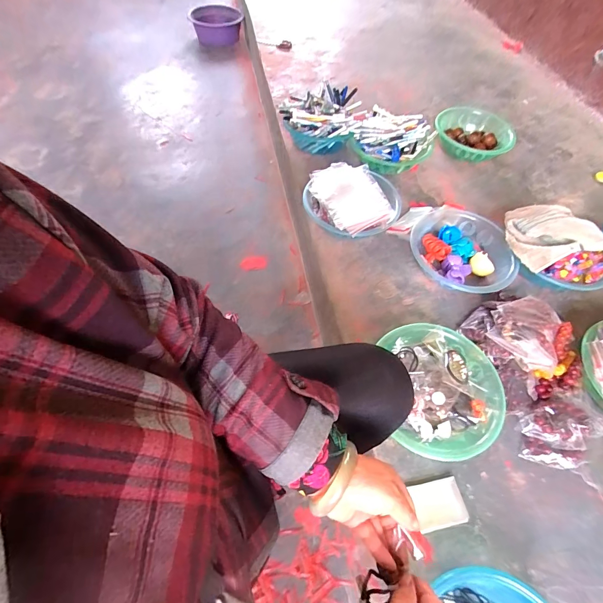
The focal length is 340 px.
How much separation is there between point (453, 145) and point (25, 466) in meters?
1.164

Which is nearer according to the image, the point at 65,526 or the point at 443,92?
the point at 65,526

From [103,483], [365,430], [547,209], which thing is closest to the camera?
[103,483]

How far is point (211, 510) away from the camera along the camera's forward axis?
224 millimetres

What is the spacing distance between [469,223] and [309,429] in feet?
2.366

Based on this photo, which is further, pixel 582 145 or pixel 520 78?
pixel 520 78

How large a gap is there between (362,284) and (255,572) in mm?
577

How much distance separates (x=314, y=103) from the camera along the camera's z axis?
0.977 metres

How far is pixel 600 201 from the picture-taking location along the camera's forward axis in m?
0.971

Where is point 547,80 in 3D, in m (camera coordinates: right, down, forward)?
(0.986, -0.886, 1.370)

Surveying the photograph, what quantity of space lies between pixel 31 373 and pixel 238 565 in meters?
0.220

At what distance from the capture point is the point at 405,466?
1.940ft

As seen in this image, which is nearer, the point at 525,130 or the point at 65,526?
the point at 65,526

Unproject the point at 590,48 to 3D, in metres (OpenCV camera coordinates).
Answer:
(1.033, -0.906, 1.223)

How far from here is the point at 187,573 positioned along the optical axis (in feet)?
0.635

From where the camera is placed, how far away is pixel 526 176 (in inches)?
40.12

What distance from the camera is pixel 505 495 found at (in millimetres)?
576

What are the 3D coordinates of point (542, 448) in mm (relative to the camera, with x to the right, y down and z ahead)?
(425, 259, 601)

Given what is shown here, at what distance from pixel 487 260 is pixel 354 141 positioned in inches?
19.41

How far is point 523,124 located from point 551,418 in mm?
1062

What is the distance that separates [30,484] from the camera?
0.144 m

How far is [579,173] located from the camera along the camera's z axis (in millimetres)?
1038

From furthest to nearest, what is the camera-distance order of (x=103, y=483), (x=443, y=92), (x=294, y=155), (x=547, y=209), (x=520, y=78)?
(x=520, y=78), (x=443, y=92), (x=294, y=155), (x=547, y=209), (x=103, y=483)
